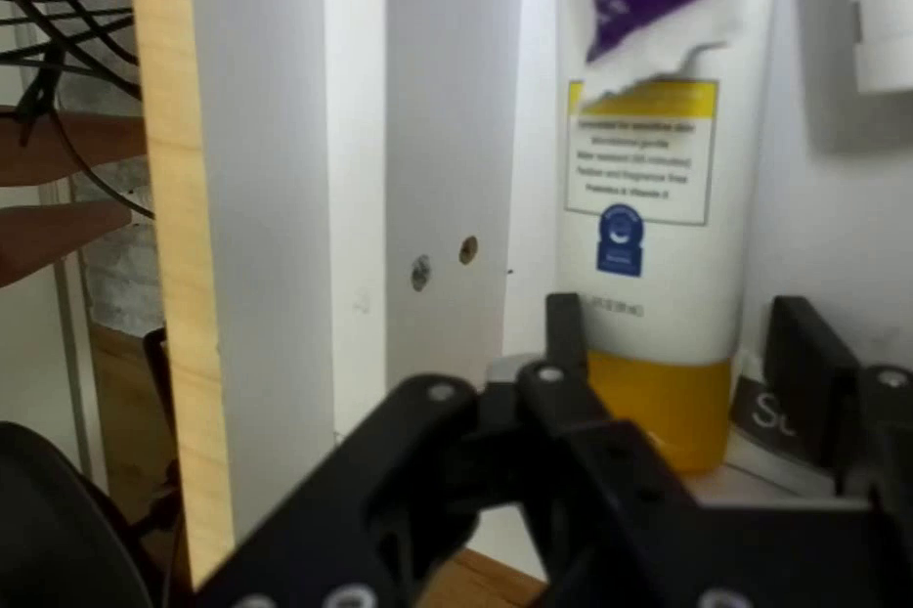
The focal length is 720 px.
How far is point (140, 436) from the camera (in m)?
1.665
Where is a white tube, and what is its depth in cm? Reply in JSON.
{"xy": [661, 145], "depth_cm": 15.3}
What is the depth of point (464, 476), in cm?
11.4
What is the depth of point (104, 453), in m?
1.768
